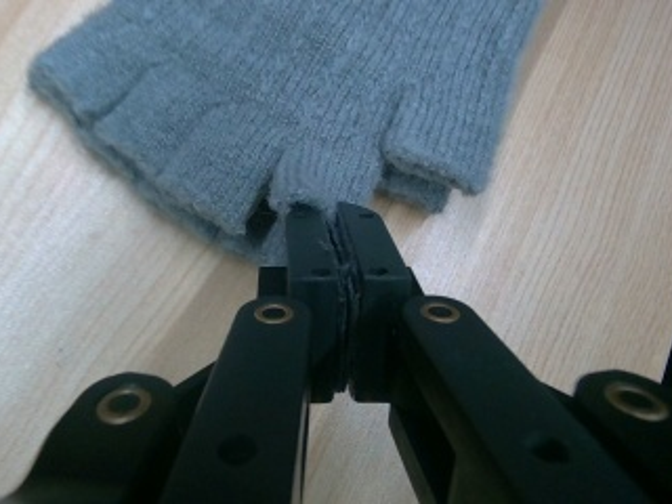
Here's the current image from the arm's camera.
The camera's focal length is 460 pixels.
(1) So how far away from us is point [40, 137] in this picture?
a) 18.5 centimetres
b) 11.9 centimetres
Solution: b) 11.9 centimetres
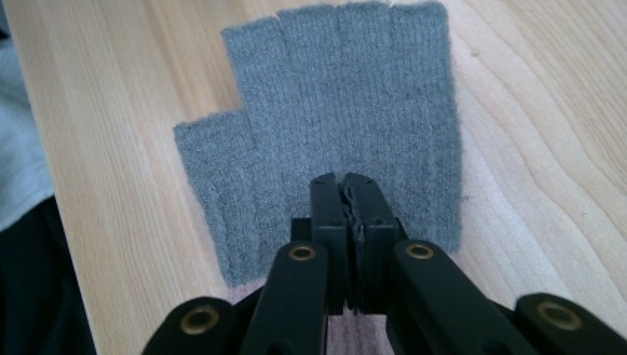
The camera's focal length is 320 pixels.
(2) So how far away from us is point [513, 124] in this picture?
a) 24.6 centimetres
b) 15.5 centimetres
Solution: b) 15.5 centimetres
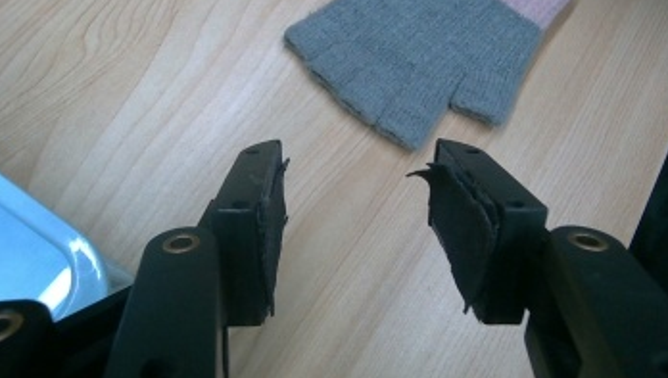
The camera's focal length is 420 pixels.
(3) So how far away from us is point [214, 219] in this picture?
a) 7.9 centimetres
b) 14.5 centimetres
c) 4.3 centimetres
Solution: a) 7.9 centimetres
